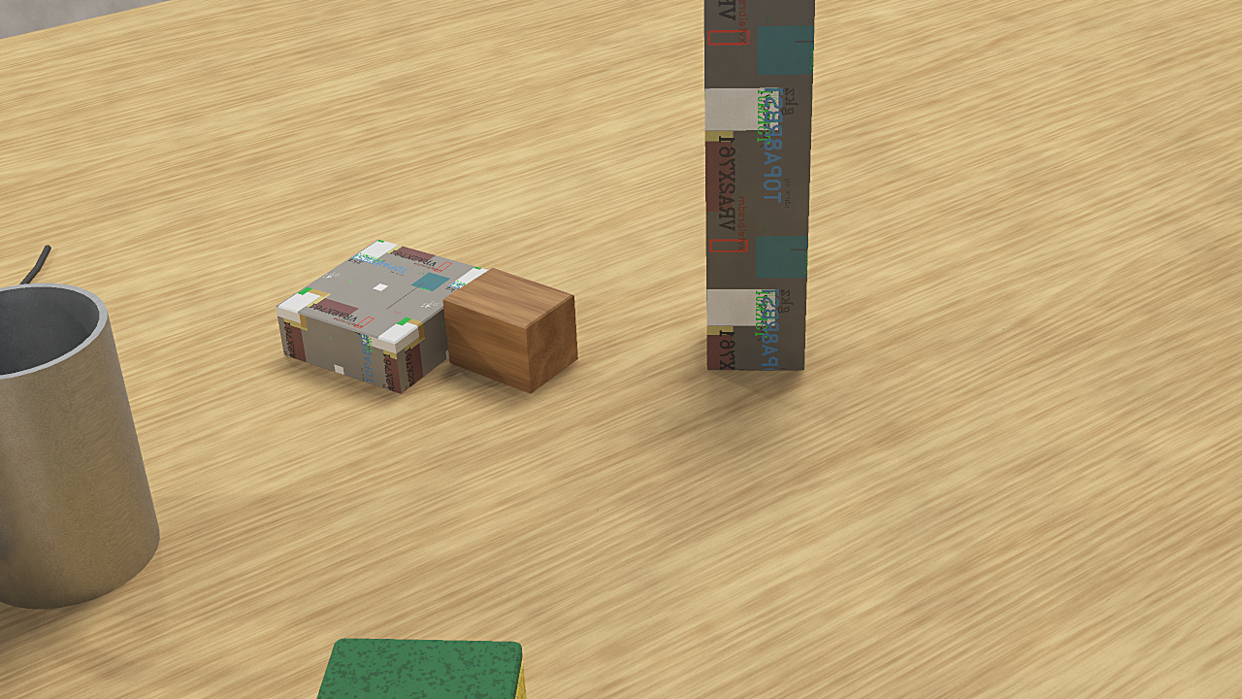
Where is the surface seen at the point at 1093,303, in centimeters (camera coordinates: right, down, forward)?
(24.2, -2.4, 81.3)

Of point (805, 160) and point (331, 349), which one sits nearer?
point (805, 160)

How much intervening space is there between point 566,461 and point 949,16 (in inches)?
24.05

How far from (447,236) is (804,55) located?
289 millimetres

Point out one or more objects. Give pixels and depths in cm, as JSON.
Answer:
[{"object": "block", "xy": [511, 329], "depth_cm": 74.5}]

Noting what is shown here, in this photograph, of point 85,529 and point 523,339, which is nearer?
point 85,529

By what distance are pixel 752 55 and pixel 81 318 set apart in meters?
0.30

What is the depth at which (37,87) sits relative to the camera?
111.9cm

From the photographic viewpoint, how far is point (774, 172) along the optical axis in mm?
714

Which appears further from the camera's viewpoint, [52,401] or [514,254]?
[514,254]

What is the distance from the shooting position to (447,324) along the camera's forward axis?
772 mm

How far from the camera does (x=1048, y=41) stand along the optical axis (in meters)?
1.12

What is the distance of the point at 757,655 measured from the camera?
60.0 centimetres

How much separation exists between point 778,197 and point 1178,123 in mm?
400

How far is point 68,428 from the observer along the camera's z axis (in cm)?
60.4

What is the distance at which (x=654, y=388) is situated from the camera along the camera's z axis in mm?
760

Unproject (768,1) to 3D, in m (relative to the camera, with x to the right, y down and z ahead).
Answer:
(0.063, -0.147, 0.672)

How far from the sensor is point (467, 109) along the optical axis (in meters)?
1.06
